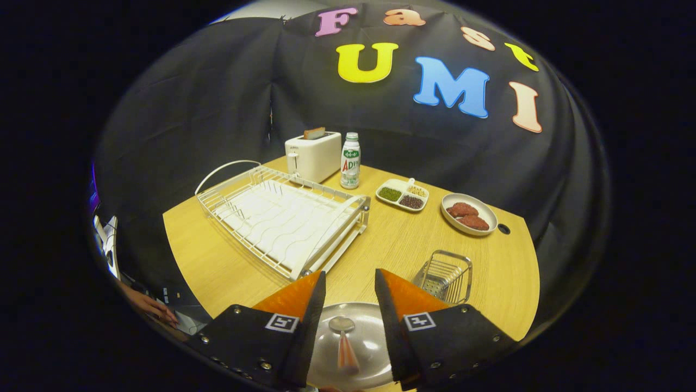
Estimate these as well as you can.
> Locate the white toaster and estimate the distance from the camera (mm).
column 312, row 155, 492 mm
> The milk bottle is less than 950 mm from camera, true?
Yes.
